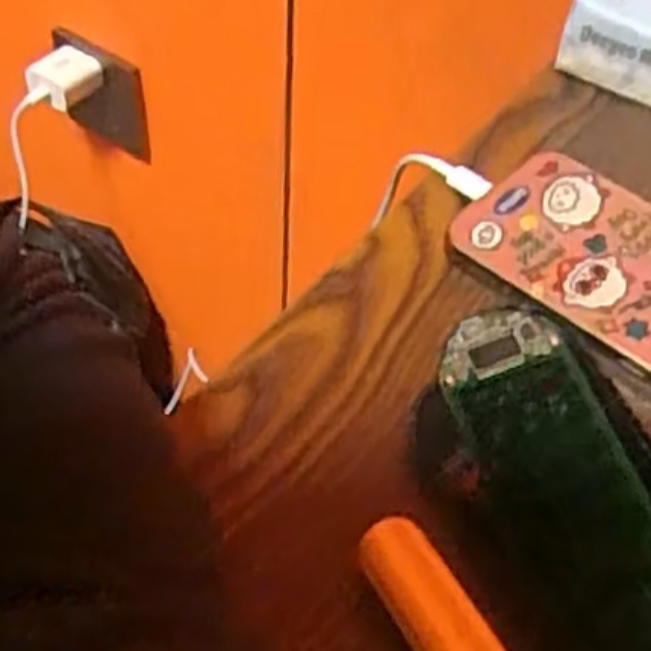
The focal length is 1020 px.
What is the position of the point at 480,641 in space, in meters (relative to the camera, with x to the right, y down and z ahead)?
(0.041, 0.083, 0.260)

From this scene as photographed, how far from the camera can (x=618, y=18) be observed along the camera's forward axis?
41.2 centimetres

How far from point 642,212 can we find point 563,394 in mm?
114

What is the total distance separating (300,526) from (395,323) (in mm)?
85

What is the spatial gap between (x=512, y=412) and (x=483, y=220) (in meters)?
0.100

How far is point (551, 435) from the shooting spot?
0.295 meters

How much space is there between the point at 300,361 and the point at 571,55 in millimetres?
186

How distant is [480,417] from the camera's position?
11.91 inches

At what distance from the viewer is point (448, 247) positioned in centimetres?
37.7

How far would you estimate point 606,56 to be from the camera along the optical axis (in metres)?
0.425

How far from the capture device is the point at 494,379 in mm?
303

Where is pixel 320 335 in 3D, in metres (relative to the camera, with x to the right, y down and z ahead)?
(-0.002, 0.004, 0.357)

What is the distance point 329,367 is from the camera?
34.5cm

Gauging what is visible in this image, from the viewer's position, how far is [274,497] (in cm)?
31.4

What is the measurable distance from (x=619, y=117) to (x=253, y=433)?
22.0cm

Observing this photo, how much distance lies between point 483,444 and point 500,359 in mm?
26

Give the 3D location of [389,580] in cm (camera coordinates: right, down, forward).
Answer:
(1.8, 7.0, 27.4)

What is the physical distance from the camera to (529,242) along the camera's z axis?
36.9 centimetres
